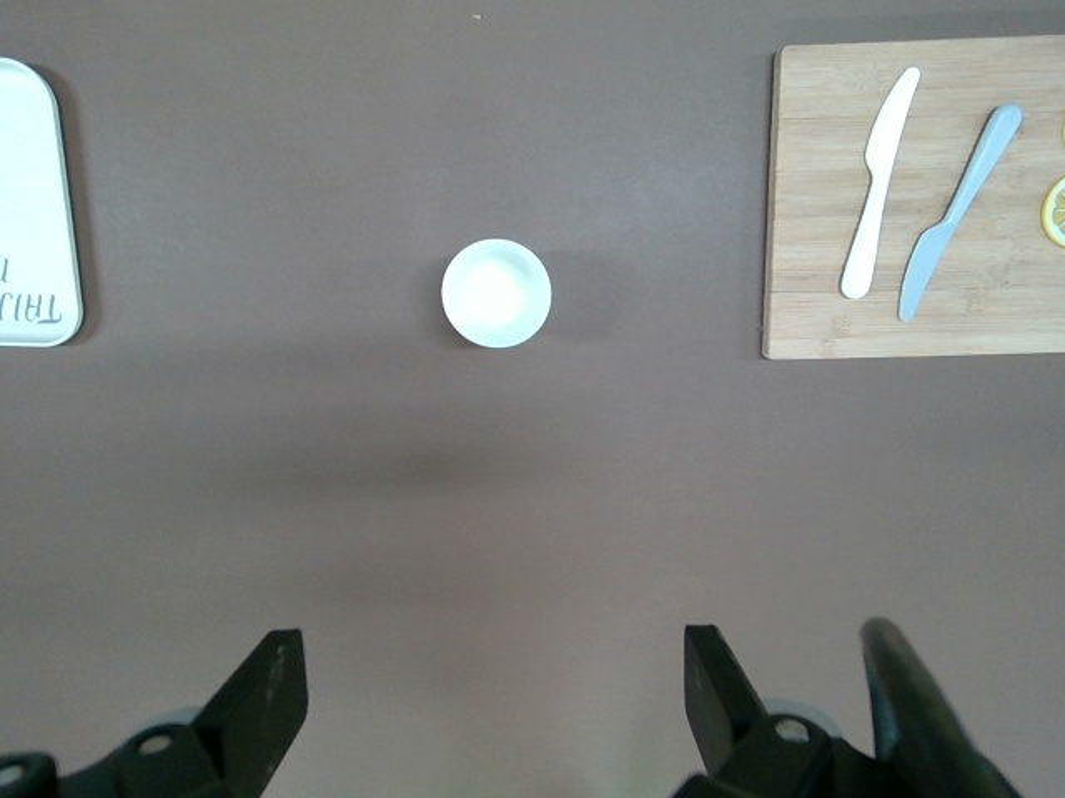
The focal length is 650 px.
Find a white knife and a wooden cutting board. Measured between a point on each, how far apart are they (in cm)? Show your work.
White knife: pixel (886, 137), depth ~ 48.8 cm
Wooden cutting board: pixel (992, 300), depth ~ 51.6 cm
Difference across the image ~ 15.7 cm
Depth difference = 51.6 - 48.8 = 2.8 cm
Distance = sqrt(difference across the image**2 + depth difference**2) = sqrt(15.7**2 + 2.8**2) = 15.9 cm
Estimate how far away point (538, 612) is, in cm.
59.0
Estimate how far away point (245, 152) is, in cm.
50.8
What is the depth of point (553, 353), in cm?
54.1
